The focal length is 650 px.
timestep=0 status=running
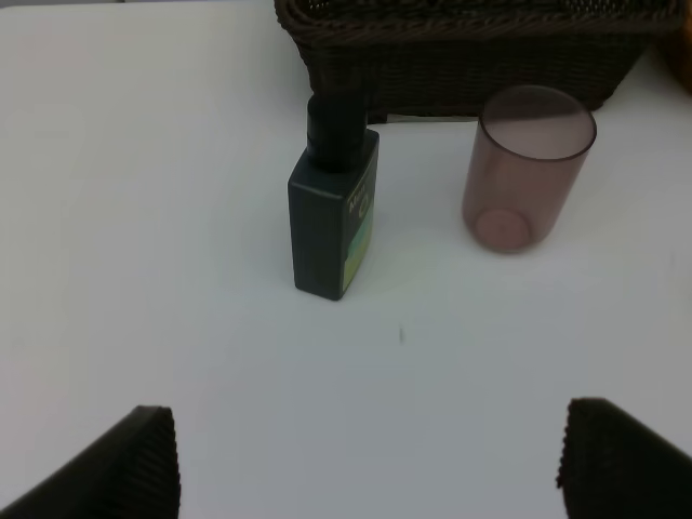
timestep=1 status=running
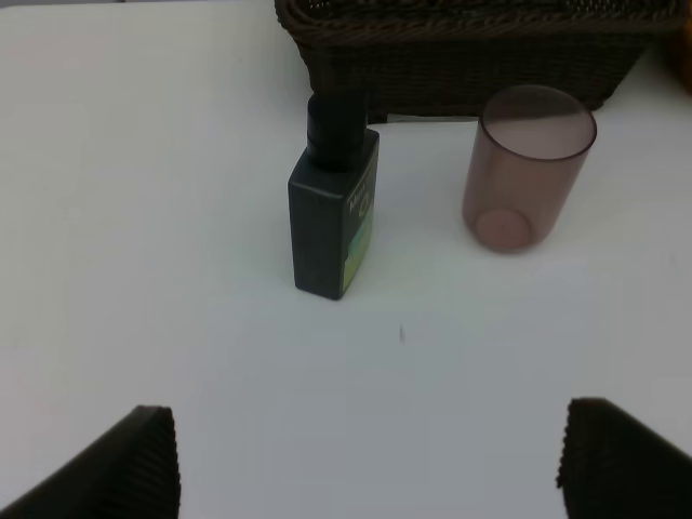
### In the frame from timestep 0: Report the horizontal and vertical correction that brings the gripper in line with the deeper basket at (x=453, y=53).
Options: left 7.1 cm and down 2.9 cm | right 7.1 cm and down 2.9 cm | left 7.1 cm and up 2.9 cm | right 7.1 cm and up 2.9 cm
right 7.1 cm and up 2.9 cm

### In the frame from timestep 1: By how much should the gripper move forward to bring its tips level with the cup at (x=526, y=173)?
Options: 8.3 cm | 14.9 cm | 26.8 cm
26.8 cm

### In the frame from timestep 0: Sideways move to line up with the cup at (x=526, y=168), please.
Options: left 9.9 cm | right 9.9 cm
right 9.9 cm

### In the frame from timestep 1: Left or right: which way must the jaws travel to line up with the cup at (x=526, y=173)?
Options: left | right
right

